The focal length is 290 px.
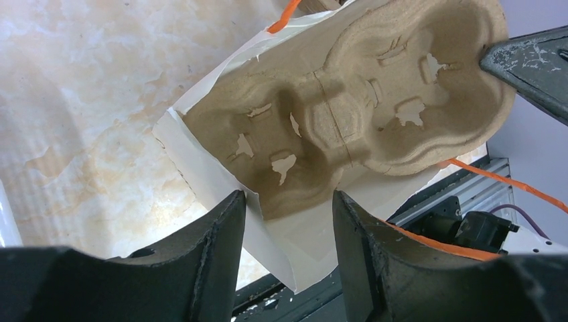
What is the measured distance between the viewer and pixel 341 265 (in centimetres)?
12.1

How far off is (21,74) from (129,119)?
108mm

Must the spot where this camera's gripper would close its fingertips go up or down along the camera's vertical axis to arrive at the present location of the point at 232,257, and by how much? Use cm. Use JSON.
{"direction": "down", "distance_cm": 1.8}

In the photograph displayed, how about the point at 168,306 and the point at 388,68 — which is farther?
the point at 388,68

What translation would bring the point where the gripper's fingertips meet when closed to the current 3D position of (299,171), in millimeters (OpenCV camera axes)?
(8, -12, 51)

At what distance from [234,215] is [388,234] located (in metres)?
0.061

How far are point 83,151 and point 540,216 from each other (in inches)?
36.46

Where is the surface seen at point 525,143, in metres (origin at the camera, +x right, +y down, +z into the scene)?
(0.552, -0.040, 0.666)

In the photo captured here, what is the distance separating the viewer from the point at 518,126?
0.668 metres

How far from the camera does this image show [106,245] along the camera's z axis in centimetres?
34.1

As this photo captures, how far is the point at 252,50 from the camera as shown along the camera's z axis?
149 mm

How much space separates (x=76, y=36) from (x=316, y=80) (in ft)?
0.998

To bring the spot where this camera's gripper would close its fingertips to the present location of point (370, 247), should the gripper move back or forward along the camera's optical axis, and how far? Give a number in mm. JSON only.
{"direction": "back", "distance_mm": 67}

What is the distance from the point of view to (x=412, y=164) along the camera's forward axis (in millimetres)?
184

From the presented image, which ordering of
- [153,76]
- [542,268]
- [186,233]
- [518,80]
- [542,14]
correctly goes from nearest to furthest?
[542,268]
[186,233]
[518,80]
[153,76]
[542,14]

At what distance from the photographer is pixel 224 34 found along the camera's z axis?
39.3cm

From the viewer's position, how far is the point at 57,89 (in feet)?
1.031

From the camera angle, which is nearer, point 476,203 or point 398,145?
point 398,145

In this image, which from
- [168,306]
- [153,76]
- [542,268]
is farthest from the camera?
[153,76]

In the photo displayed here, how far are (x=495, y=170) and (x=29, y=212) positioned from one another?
0.869 m

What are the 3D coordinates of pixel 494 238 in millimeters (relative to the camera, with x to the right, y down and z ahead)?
(319, 119, 443)

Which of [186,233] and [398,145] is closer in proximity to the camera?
[186,233]

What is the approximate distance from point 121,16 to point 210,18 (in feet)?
0.347

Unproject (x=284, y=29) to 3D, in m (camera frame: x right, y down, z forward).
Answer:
(-0.002, -0.067, 0.146)

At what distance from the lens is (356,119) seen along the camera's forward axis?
178 mm

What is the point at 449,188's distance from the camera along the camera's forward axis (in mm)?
620

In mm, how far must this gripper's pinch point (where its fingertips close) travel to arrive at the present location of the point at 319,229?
42
